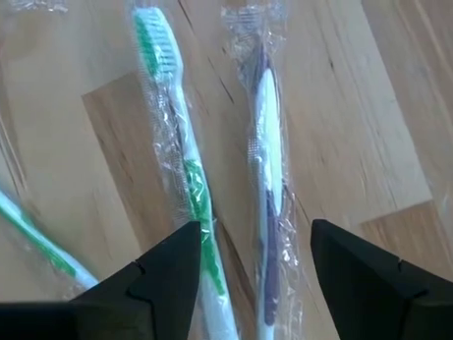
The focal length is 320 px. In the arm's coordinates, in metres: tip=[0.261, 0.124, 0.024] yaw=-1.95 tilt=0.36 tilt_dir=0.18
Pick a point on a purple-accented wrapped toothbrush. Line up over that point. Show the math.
Purple-accented wrapped toothbrush: at (266, 197)
Going straight down, the gripper lands at: (268, 216)
Gap right in the image: about -0.001 m
Gap up in the image: about 0.008 m
Image right, in the arm's axes = (cos(yaw), sin(yaw)) = (cos(-1.95), sin(-1.95)) = (-0.370, -0.929)
Image up, in the arm's axes = (-sin(yaw), cos(yaw)) = (0.929, -0.370)
Move = gap right * image right + gap up * image up = -0.001 * (-0.370, -0.929) + 0.008 * (0.929, -0.370) = (0.008, -0.002) m
New position = tip + move = (0.261, 0.124) + (0.008, -0.002) = (0.269, 0.122) m
Distance to move = sqrt(0.008^2 + (-0.002)^2) = 0.008 m
Lined up before moving (within 0.02 m)? 0.008 < 0.02, so yes
